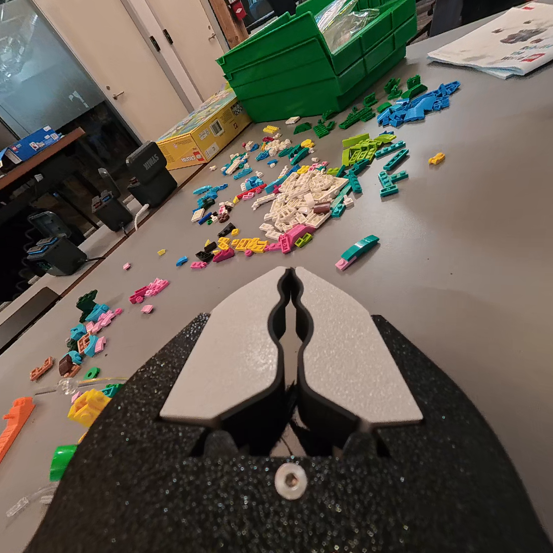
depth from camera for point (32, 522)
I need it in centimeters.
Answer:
18.4 cm
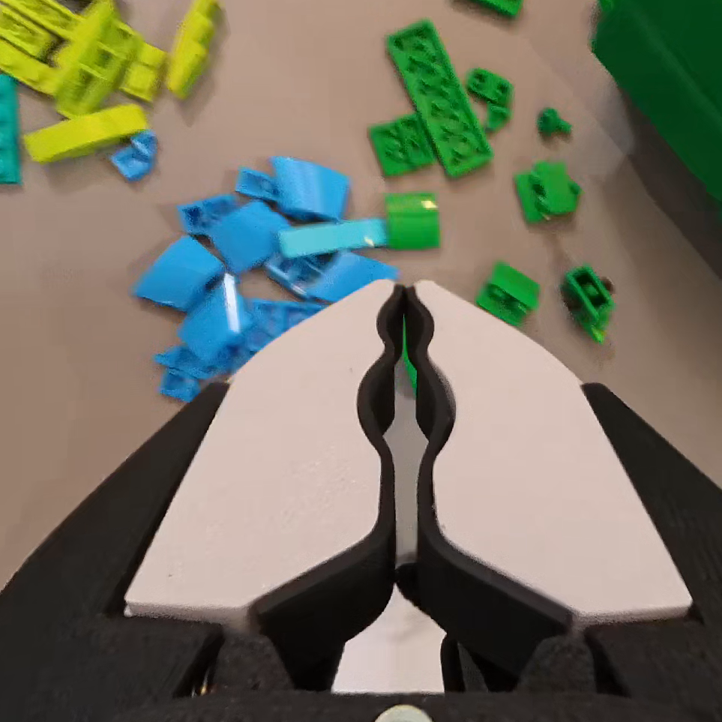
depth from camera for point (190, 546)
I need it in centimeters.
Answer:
7.4 cm
